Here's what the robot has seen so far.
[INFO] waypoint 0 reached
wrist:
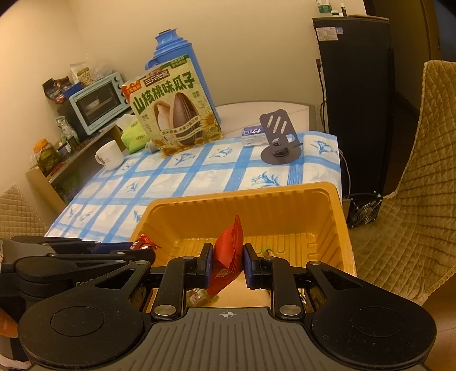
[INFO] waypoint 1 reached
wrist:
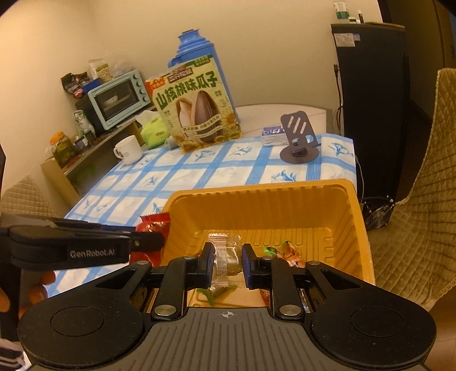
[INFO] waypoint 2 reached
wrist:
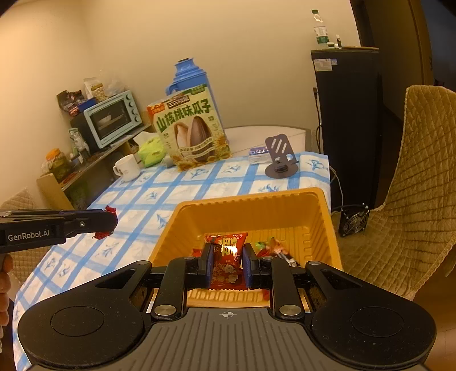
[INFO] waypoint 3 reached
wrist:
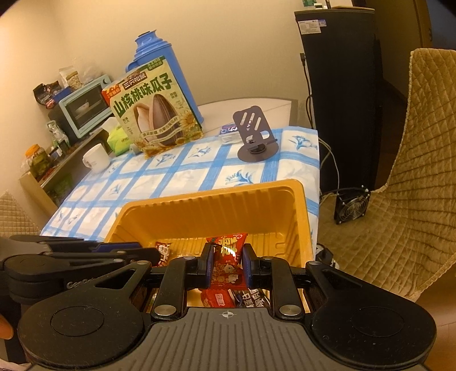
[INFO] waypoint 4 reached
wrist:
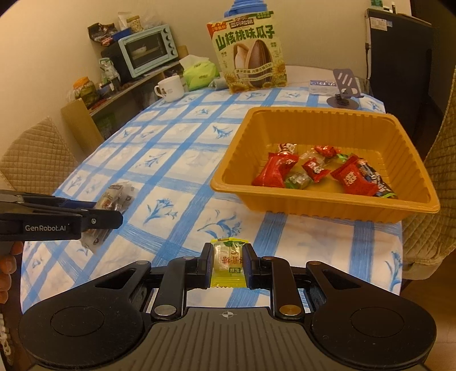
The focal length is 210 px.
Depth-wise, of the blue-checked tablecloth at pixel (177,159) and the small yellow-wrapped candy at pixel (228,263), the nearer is the small yellow-wrapped candy.
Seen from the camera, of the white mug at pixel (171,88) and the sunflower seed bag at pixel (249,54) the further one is the white mug.
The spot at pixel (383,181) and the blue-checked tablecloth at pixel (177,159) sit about 380 mm from each other.
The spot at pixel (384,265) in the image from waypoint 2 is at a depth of 547 mm.
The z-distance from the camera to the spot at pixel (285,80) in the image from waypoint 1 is 1003 mm.
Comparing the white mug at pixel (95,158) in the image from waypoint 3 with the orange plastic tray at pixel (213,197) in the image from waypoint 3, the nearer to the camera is the orange plastic tray.
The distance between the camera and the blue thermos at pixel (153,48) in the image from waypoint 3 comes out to 483 mm.
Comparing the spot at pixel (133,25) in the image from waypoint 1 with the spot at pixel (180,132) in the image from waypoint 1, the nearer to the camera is the spot at pixel (180,132) in the image from waypoint 1.
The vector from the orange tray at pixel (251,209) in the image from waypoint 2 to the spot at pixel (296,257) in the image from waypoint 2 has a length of 119 mm.
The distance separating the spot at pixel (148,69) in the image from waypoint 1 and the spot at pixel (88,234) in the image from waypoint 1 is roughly 1580 mm.
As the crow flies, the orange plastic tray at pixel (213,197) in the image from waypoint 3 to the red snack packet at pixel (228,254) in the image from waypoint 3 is 148 mm.
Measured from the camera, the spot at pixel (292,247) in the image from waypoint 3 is 222 mm away.
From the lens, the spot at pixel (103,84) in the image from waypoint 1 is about 1074 mm away.
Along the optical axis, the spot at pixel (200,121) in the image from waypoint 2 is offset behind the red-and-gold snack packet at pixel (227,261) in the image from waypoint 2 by 490 mm.
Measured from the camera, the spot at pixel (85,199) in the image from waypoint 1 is 637 mm away.
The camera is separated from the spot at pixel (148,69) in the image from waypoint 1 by 1274 mm.
